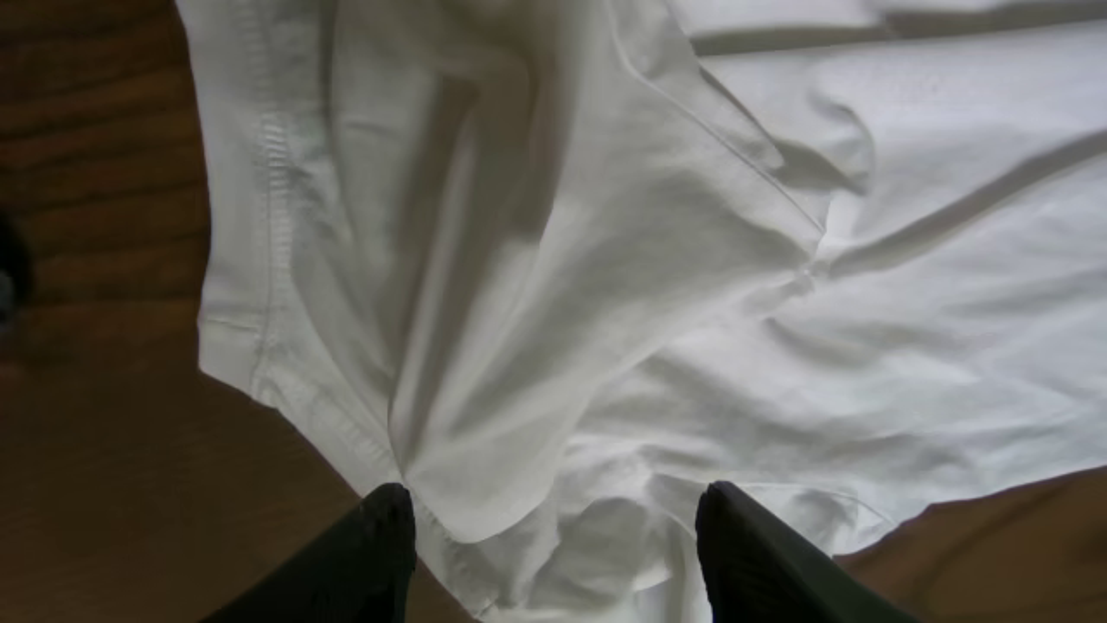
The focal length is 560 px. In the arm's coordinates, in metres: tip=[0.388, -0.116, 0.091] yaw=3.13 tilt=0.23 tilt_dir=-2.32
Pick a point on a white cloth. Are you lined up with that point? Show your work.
White cloth: pixel (651, 248)
Where the gripper would land: (517, 357)
Error right in the image ≈ 0.040 m
Error up in the image ≈ 0.030 m
Image right, in the arm's axes = (cos(yaw), sin(yaw)) = (cos(3.13), sin(3.13)) = (-1.000, 0.012)
Image up, in the arm's axes = (-sin(yaw), cos(yaw)) = (-0.012, -1.000)
Move = error right × image right + error up × image up = 0.040 × (-1.000, 0.012) + 0.030 × (-0.012, -1.000) = (-0.040, -0.030) m
Target = tip + move = (0.388, -0.116) + (-0.040, -0.030) = (0.348, -0.146) m
Distance to move = √((-0.040)² + (-0.030)²) = 0.050 m
Lined up (within 0.02 m)? 0.050 ≥ 0.02, so no
